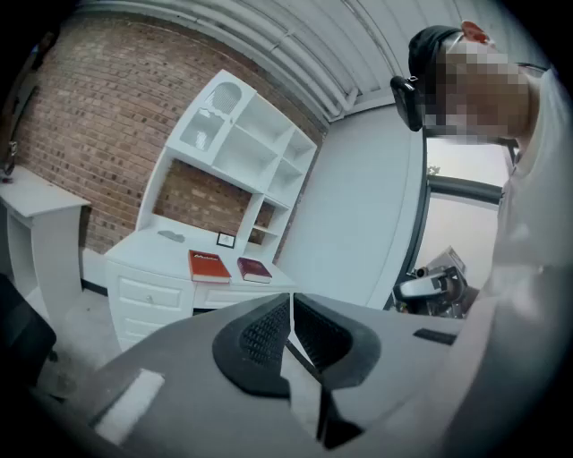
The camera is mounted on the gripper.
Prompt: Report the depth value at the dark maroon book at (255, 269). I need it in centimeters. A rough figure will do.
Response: 74 cm

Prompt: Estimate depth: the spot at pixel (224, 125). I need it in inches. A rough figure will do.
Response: 26 in

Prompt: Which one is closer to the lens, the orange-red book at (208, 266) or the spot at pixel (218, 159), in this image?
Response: the orange-red book at (208, 266)

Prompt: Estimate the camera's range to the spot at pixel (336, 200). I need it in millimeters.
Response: 1254 mm

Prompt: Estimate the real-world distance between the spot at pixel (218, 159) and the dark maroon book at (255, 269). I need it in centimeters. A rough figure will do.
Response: 87 cm

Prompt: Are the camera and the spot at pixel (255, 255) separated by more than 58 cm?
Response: yes

